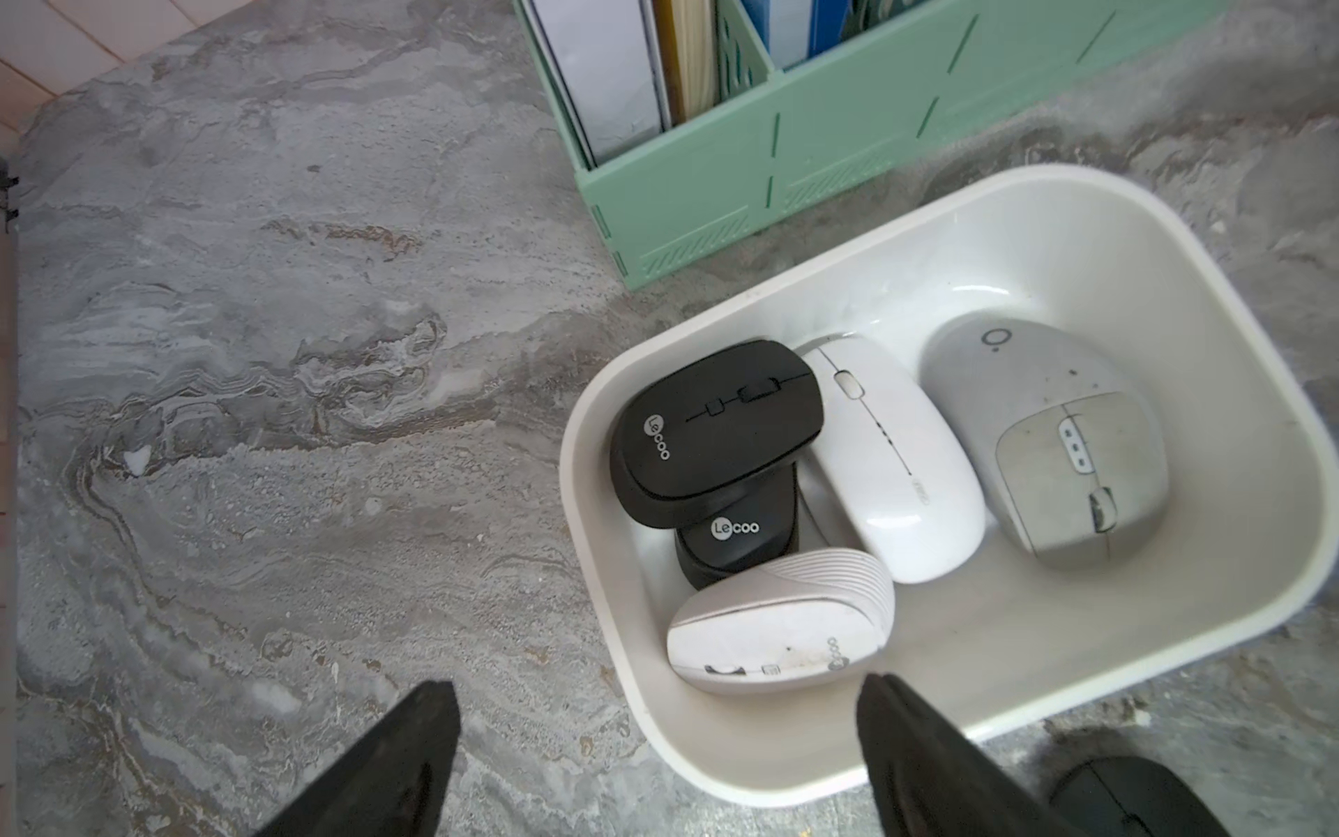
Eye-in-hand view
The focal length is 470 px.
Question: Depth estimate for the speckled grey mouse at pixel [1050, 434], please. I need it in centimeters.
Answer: 18 cm

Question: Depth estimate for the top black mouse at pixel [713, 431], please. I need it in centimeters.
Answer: 19 cm

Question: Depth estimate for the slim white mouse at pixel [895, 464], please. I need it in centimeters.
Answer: 20 cm

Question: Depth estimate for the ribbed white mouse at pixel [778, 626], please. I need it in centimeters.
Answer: 18 cm

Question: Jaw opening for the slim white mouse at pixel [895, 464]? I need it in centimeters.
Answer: 6 cm

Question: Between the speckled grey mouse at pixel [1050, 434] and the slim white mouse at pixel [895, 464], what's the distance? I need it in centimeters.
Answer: 6 cm

